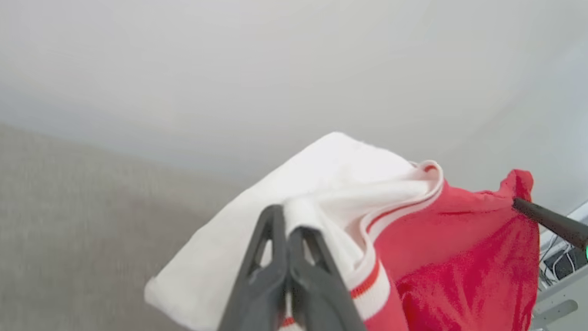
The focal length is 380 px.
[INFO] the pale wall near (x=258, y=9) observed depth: 42.5cm
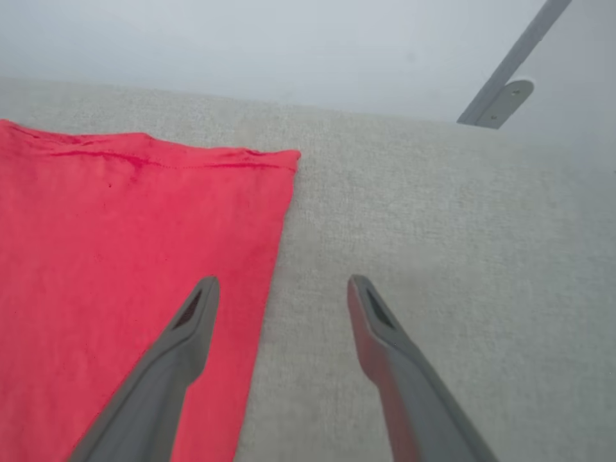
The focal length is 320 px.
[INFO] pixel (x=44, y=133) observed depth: 24.2cm
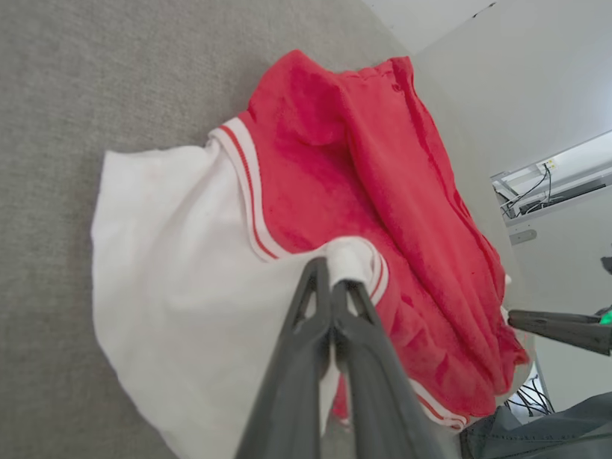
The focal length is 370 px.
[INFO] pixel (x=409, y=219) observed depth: 25.3cm
